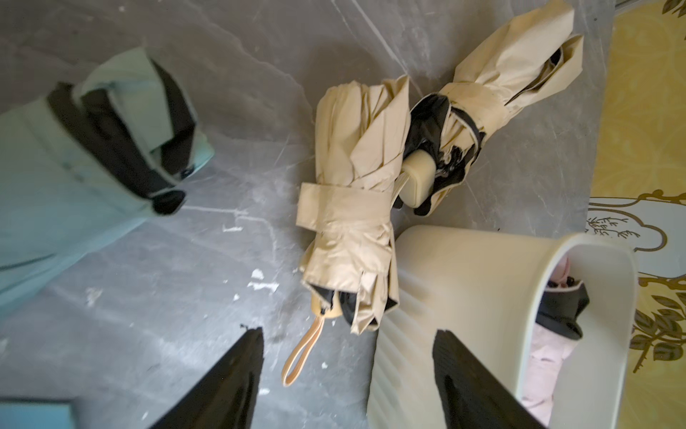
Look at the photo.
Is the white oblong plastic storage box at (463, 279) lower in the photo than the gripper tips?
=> no
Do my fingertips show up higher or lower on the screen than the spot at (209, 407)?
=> higher
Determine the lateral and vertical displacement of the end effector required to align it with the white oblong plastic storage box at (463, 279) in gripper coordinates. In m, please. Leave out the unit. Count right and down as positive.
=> (+0.084, +0.030)
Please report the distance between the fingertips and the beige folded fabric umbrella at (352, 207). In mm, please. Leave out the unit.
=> 85
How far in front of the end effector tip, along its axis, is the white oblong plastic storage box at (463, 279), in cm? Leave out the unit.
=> 6.7
